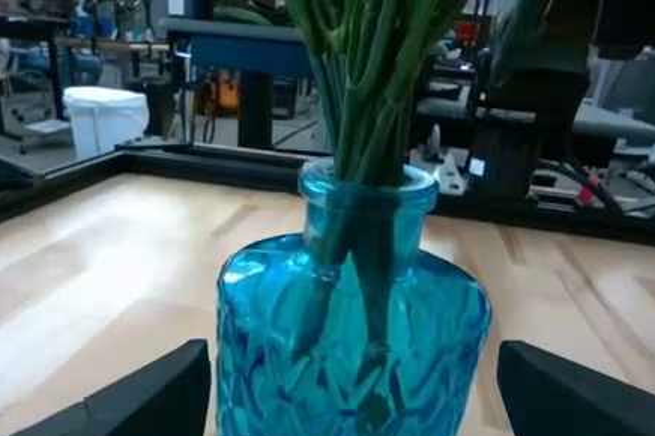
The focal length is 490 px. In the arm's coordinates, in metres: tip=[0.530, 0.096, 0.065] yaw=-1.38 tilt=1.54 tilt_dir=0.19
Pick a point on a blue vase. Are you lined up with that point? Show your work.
Blue vase: at (353, 382)
Where the gripper would land if it went straight down: (358, 359)
Gap right in the picture ≈ -0.001 m
Gap up in the picture ≈ -0.013 m
Picture right, in the arm's axes = (cos(yaw), sin(yaw)) = (cos(-1.38), sin(-1.38)) = (0.190, -0.982)
Picture up, in the arm's axes = (-sin(yaw), cos(yaw)) = (0.982, 0.190)
Move = gap right × picture right + gap up × picture up = -0.001 × (0.190, -0.982) + (-0.013) × (0.982, 0.190) = (-0.013, -0.001) m
New position = tip + move = (0.530, 0.096) + (-0.013, -0.001) = (0.517, 0.095) m
Distance to move = √((-0.013)² + (-0.001)²) = 0.013 m
Lined up (within 0.02 m)? 0.013 < 0.02, so yes
